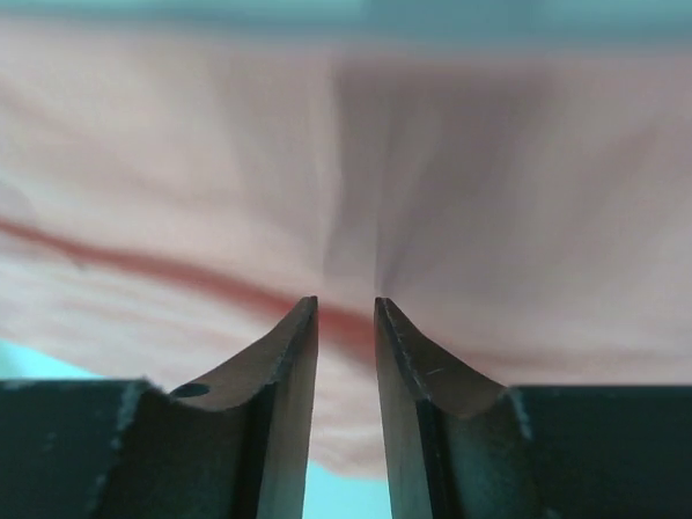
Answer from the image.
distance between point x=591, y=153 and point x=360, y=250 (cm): 9
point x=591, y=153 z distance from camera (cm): 13
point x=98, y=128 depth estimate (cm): 19
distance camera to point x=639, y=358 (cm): 16
